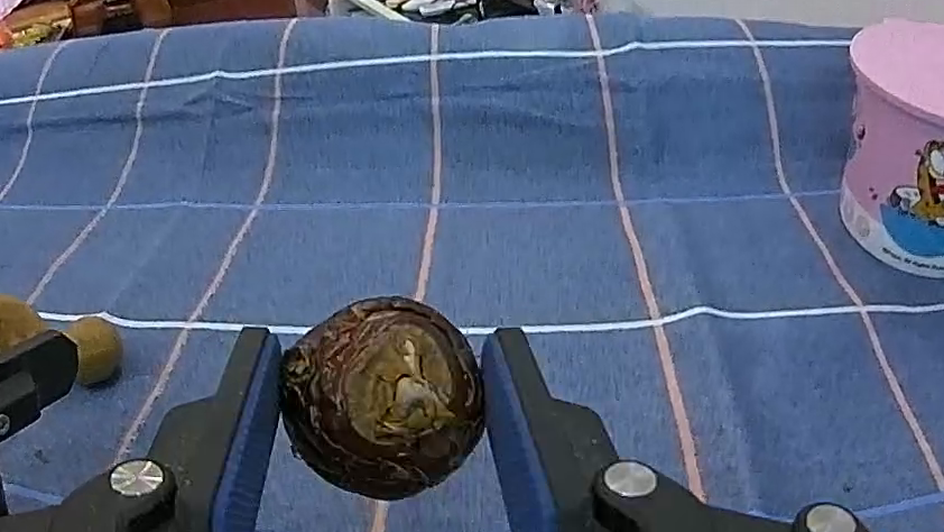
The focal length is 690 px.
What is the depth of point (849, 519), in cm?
6.0
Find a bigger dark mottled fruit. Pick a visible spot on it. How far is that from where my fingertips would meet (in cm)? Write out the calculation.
Where the fingertips would meet: pixel (380, 357), depth: about 12.9 cm
Bigger dark mottled fruit: pixel (382, 395), depth: about 10.7 cm
Forward = object depth - fingertip depth = 10.7 - 12.9 = -2.2 cm
Right of the fingertips: about 0.0 cm
Down from the fingertips: about 0.0 cm
Total distance = sqrt(forward^2 + right^2 + down^2) = sqrt((-2.2)^2 + 0.0^2 + 0.0^2) = 2.2 cm
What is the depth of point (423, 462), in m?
0.106
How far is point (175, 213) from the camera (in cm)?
34.3
